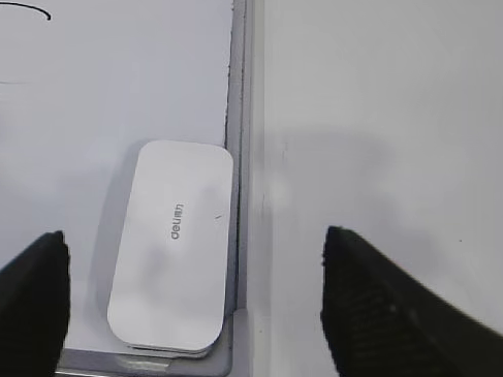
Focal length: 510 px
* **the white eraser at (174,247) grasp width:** 6.0 cm.
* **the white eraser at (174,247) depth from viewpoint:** 28.3 cm.
